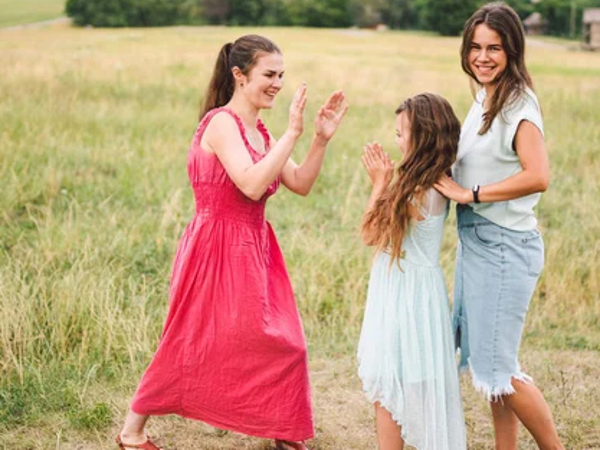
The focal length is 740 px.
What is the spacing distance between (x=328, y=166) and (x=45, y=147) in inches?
144

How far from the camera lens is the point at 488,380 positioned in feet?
10.3

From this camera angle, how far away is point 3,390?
174 inches

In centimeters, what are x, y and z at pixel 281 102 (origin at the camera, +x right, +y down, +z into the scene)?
(-40, -267, 1630)

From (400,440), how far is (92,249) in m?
3.95

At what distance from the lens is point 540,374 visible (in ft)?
15.8

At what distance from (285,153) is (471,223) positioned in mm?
851

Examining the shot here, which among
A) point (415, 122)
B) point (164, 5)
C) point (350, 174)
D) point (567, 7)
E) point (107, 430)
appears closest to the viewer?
point (415, 122)

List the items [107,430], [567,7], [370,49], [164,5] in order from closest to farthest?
1. [107,430]
2. [370,49]
3. [164,5]
4. [567,7]

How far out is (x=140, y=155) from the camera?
1000 centimetres

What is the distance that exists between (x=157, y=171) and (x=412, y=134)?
21.5 feet

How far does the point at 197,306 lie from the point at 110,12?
109 feet

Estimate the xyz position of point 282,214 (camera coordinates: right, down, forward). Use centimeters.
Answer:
(-18, -11, 809)

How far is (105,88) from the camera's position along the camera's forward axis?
49.5ft

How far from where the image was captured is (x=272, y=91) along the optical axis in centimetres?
335

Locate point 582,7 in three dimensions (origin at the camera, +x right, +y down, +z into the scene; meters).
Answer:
(26.11, -20.13, 67.64)

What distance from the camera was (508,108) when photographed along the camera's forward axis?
3000 millimetres

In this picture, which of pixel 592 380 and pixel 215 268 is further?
pixel 592 380

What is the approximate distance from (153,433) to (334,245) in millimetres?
3086

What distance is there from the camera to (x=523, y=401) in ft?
10.5

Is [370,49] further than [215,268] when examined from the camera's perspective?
Yes

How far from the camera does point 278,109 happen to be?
49.8ft

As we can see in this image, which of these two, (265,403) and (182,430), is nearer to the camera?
(265,403)
